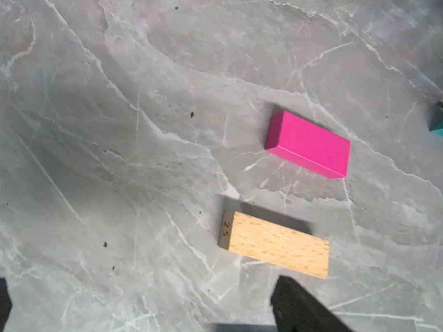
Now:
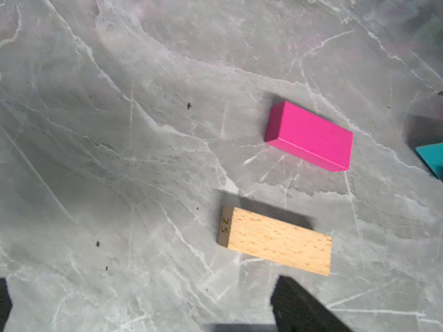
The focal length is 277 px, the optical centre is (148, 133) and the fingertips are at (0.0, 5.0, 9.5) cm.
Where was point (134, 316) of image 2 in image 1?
[139, 314]
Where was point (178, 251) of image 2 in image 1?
[181, 253]
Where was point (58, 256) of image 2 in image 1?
[68, 255]
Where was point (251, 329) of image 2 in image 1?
[251, 329]
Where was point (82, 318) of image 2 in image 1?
[89, 315]
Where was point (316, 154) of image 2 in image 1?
[315, 161]
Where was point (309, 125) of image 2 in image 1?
[307, 133]
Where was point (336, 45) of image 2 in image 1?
[334, 56]
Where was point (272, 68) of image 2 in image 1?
[272, 79]
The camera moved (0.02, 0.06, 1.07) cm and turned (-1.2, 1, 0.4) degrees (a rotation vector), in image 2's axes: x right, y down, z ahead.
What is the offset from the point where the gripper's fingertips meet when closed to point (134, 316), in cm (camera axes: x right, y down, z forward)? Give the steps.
Match in image 1: (139, 314)
Lens distortion: small
With the camera's turn undone = (139, 314) rotated by (1.2, -1, -0.4) degrees = (136, 306)
Shift in y = 306 − 316 = -10 px
Pixels from centre = 306 − 133 = 173 px
Depth = (focal length × move down − pixels from centre × move ahead) / shift = (277 × 0.06 − 173 × 1.07) / (-10) = (16.62 − 185.11) / (-10) = -168.49 / (-10) = 16.8 cm
Right of the camera ≈ -0.8 cm
Down from the camera ≈ 10.4 cm
From the fingertips = (right, down, depth) − fingertips = (-0.8, 10.4, 16.8) − (0.0, 5.0, 9.5) = (-0.8, 5.4, 7.3) cm
Would the fingertips close on that exact spot? no
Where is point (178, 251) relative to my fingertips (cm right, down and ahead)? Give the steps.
Match in image 1: (181, 253)
Lens distortion: small
With the camera's turn undone = (181, 253) rotated by (1.2, -1, -0.4) degrees = (177, 246)
Shift in y = 246 − 251 = -5 px, too small to triangulate
Estimated depth ≈ 17.6 cm
Right of the camera ≈ 2.0 cm
Down from the camera ≈ 7.0 cm
From the fingertips = (right, down, depth) − fingertips = (2.0, 7.0, 17.6) − (0.0, 5.0, 9.5) = (2.0, 2.0, 8.1) cm
Would the fingertips close on that exact spot? no
